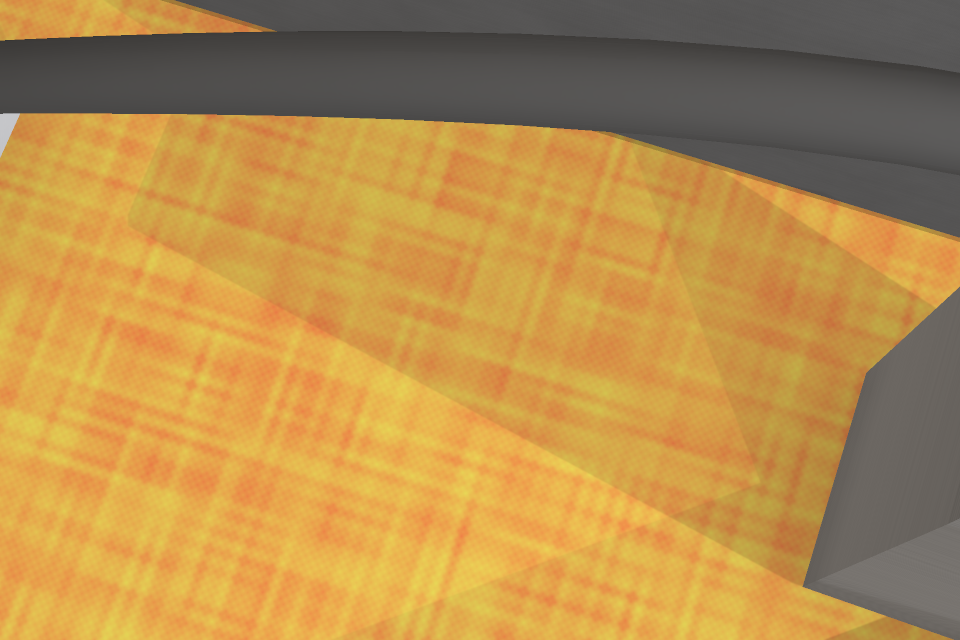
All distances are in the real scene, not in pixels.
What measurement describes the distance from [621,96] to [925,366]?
13.9 cm

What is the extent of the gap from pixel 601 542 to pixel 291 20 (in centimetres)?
51.2

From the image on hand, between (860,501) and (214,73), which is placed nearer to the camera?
(214,73)

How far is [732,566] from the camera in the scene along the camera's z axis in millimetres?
399

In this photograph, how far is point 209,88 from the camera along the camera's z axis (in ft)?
0.853

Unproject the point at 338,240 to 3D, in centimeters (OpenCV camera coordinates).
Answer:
(-3.8, -2.1, 42.1)

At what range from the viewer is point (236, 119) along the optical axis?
0.430 meters

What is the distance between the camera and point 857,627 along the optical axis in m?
0.395

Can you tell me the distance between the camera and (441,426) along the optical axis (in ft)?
1.340

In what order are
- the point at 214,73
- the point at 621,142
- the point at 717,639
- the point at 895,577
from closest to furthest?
the point at 214,73 → the point at 895,577 → the point at 717,639 → the point at 621,142

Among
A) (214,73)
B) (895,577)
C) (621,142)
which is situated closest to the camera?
(214,73)

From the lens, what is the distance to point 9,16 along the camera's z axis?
17.23 inches

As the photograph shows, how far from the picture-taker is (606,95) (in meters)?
0.227

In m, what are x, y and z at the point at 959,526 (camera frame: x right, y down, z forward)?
(0.083, 0.036, 0.271)

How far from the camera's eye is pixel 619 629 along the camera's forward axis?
1.297 ft

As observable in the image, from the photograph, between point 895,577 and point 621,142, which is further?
point 621,142

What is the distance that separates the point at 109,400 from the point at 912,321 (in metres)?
0.212

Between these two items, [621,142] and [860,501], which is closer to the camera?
[860,501]

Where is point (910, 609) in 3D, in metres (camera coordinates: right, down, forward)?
(0.102, 0.068, 0.371)

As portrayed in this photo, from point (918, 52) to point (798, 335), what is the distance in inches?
11.40

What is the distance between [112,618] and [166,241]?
100mm

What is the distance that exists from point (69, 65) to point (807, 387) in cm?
21.6

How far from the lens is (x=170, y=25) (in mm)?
437
